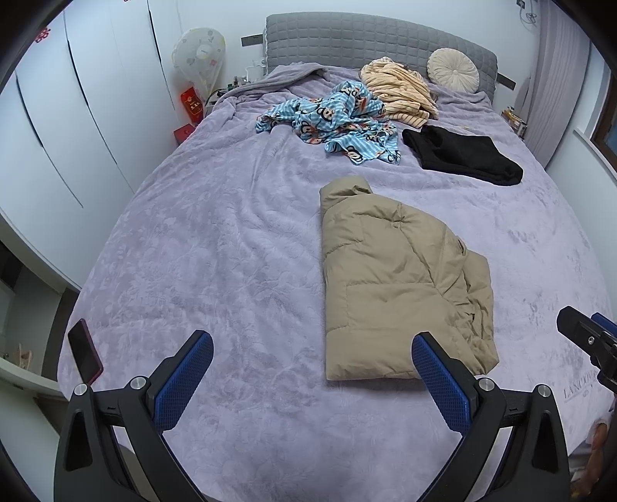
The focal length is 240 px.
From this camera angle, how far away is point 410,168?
602mm

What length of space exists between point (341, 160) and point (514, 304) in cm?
58.0

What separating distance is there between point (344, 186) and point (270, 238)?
0.597ft

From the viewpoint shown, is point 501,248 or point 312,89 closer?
point 501,248

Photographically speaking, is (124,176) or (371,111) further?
(124,176)

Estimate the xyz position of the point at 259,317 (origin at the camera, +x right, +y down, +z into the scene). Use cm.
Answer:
(-8.5, 9.2, 39.3)

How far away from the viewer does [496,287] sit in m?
0.416

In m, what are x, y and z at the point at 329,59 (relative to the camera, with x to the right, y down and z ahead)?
(0.121, -1.294, 1.108)

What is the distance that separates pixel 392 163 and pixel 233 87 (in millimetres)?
1567

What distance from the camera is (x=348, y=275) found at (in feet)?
1.097

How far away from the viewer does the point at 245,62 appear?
1.339m

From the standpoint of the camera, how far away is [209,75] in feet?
4.247

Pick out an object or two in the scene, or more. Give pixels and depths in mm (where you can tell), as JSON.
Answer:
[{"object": "purple bed", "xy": [216, 246], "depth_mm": 474}, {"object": "crumpled blue cartoon-print garment", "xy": [339, 119], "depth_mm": 646}, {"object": "dark phone", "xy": [85, 355]}, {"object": "tan puffer jacket", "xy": [401, 281], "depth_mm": 316}, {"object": "heaped striped peach garment", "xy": [397, 90], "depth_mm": 786}, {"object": "black garment", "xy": [463, 154], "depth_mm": 634}]

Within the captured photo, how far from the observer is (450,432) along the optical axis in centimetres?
26.5

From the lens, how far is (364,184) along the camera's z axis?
0.424 metres

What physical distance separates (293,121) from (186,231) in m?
0.526

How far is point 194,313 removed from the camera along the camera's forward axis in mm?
397

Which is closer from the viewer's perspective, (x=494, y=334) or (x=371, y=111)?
(x=494, y=334)
